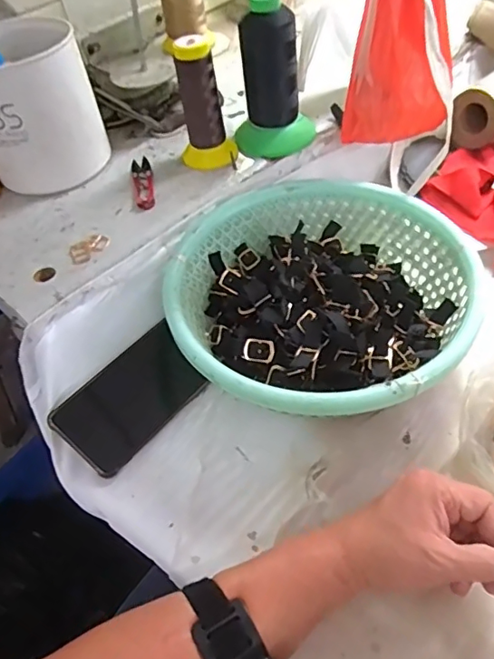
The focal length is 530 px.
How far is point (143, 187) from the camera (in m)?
0.561
